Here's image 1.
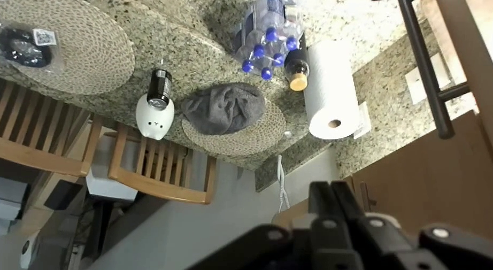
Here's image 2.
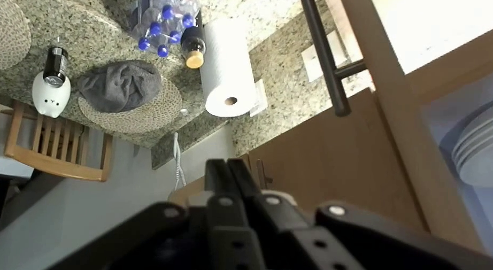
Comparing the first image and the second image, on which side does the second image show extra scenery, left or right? right
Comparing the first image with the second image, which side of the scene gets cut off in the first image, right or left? right
